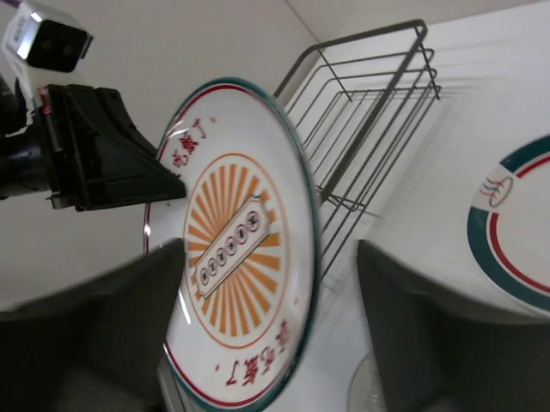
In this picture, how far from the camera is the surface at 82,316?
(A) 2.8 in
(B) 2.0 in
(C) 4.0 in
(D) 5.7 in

A

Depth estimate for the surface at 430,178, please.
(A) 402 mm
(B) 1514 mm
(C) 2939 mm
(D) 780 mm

A

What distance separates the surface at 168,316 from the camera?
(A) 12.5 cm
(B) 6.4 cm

A

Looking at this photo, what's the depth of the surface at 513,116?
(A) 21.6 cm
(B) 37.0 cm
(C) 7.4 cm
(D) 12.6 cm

B

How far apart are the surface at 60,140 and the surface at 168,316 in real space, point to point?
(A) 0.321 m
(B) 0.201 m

B

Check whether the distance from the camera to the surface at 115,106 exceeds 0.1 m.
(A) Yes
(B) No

A

